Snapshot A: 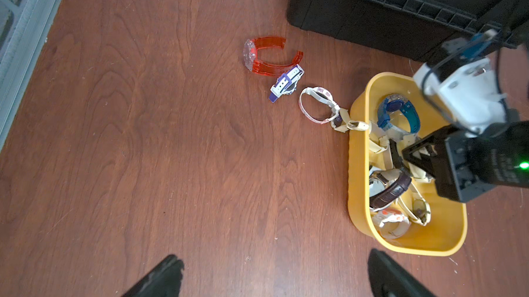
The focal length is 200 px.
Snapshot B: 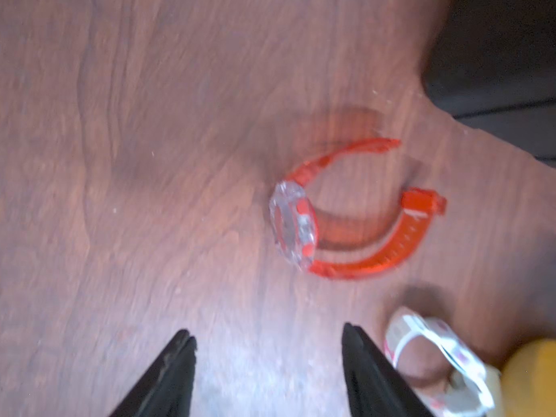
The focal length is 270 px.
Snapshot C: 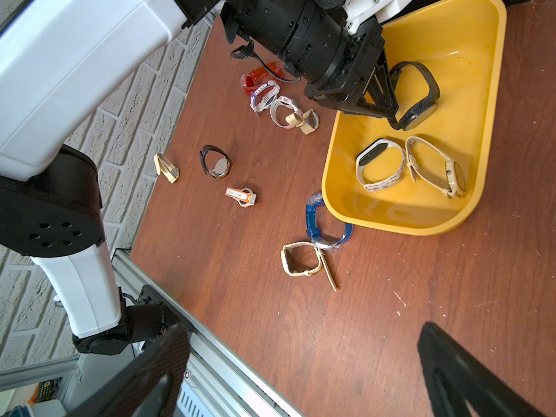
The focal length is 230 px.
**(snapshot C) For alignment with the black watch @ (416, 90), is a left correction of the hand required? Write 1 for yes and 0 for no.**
0

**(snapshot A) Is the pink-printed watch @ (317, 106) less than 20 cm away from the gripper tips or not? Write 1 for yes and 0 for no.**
0

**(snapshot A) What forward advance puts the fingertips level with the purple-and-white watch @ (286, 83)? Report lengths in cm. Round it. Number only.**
25

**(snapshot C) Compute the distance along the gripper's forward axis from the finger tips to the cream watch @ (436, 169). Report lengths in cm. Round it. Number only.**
21

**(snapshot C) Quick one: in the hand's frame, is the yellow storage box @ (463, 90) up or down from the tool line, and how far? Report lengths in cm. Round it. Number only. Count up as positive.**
+8

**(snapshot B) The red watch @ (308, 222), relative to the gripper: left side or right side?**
right

